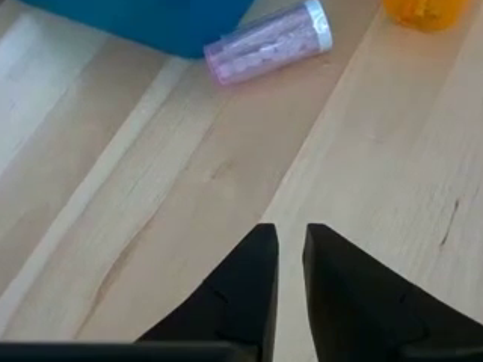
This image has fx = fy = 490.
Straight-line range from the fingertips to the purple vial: sixteen centimetres.
